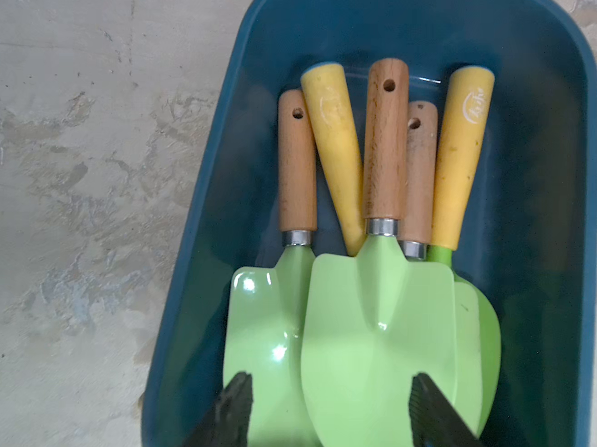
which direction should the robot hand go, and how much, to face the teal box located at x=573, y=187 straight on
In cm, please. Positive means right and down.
(10.1, -3.9)
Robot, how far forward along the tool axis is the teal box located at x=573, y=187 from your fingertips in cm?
6.0
